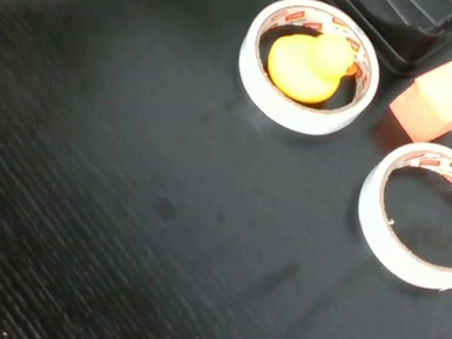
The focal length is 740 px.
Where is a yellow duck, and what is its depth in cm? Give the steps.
Pixel: (307, 66)
Endpoints: (311, 37), (311, 103)
Size in the image = 103 - 37 = 66 px
Real size: about 4.3 cm
Distance = focal length * real size / size in the image = 740 * 4.3 / 66 = 48.2 cm
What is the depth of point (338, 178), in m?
0.49
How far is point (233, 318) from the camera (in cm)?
42.9
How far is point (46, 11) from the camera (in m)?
0.46
